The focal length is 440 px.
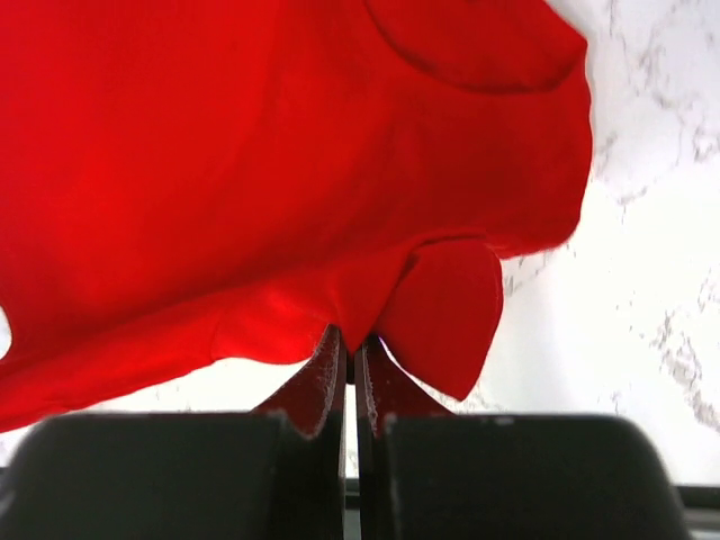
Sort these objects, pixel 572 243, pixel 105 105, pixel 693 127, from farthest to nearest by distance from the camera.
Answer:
pixel 105 105, pixel 572 243, pixel 693 127

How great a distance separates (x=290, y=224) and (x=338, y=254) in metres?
0.043

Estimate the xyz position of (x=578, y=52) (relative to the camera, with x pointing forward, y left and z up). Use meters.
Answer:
(0.230, -0.117, 0.116)

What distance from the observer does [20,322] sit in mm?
430

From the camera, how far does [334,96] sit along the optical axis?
27.9 cm

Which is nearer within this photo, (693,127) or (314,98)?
(693,127)

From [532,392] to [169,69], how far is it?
13.61 inches

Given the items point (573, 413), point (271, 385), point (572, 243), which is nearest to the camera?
point (572, 243)

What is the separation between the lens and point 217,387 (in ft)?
1.372

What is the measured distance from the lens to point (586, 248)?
0.875 ft

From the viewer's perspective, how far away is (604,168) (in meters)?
0.249

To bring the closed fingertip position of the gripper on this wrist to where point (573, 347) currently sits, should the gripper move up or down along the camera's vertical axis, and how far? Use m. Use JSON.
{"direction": "down", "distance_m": 0.030}

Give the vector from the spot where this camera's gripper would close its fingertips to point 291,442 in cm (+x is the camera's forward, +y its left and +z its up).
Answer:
(-10.7, 0.4, 0.4)

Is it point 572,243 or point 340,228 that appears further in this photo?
point 340,228

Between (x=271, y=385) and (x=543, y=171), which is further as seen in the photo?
(x=271, y=385)

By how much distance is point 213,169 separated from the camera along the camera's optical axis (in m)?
0.324

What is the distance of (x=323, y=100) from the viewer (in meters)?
0.283

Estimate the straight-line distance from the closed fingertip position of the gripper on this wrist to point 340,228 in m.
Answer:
0.165

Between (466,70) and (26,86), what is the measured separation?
353mm

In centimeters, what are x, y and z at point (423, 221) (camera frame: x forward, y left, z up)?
(28.2, -4.2, 3.2)

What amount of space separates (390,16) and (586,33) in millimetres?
106

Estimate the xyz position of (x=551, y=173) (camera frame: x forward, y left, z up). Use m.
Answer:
(0.252, -0.111, 0.056)

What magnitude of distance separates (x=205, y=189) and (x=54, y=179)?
0.161 metres

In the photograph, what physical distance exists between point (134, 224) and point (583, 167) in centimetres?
33.8

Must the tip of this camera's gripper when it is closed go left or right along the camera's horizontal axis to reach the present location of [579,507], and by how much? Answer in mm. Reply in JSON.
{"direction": "right", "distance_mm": 17}

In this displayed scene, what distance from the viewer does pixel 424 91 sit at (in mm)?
261

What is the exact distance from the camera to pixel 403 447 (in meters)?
0.034
